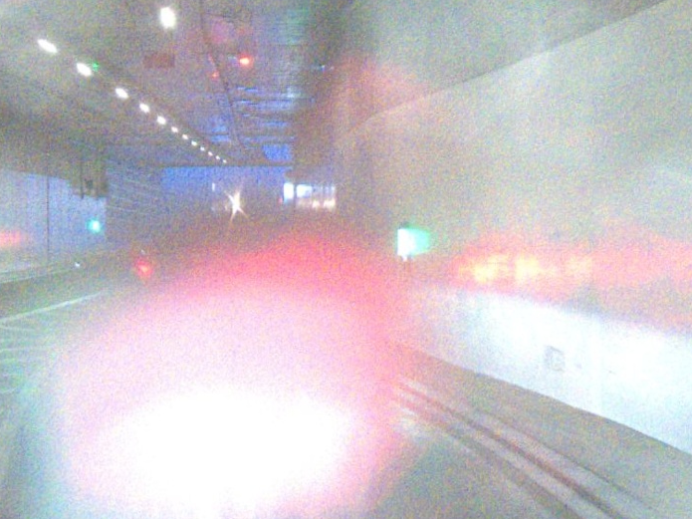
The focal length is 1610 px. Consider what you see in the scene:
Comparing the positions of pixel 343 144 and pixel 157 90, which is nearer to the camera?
pixel 343 144

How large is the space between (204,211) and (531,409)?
9.22 m

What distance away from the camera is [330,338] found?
2362 centimetres

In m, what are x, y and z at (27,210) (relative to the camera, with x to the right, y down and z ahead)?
(-10.43, -1.52, 52.87)

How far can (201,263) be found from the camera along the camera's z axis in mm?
22042

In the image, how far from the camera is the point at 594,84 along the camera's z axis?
13274 mm

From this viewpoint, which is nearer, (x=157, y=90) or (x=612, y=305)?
(x=612, y=305)

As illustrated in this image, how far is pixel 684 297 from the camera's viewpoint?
1107 cm

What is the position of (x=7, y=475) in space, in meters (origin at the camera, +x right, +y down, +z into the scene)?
(-2.15, 1.30, 10.26)

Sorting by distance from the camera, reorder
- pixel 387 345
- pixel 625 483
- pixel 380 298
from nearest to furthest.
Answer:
pixel 625 483
pixel 387 345
pixel 380 298

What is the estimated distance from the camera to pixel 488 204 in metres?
16.7

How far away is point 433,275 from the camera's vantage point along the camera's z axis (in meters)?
19.3

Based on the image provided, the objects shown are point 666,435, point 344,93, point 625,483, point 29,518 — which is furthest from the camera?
point 344,93

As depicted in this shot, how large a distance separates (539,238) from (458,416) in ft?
6.80

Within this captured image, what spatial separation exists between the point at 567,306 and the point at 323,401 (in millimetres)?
2333

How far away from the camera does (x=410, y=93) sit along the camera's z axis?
812 inches

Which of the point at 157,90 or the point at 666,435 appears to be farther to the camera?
the point at 157,90

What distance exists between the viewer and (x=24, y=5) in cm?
2659

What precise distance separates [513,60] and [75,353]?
757 centimetres

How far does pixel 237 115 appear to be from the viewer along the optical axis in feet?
175

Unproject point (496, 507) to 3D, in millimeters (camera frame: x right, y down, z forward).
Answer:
(862, 1347, 9191)

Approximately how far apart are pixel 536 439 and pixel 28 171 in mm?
42376

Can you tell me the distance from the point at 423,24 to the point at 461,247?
3.19m
